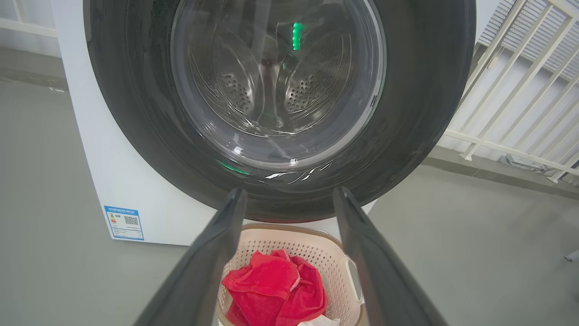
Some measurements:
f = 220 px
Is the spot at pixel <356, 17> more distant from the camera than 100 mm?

Yes.

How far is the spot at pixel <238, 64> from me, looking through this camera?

35.5 cm.

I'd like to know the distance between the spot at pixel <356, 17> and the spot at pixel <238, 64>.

18.7 cm.

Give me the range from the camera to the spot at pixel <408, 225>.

84.1 cm.

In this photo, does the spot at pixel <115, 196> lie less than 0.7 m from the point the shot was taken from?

Yes.

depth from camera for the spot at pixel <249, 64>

35.8 cm.

